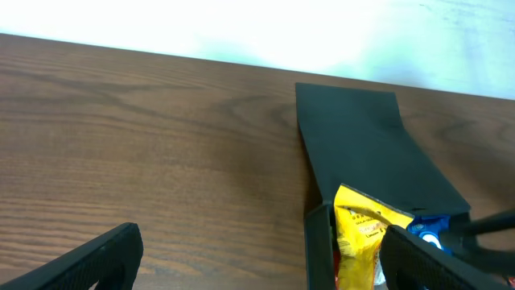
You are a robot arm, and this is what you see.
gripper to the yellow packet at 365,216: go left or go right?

right

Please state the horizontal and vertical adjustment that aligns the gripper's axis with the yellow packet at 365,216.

right 121 millimetres and down 131 millimetres

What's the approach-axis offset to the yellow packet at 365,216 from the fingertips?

160 millimetres

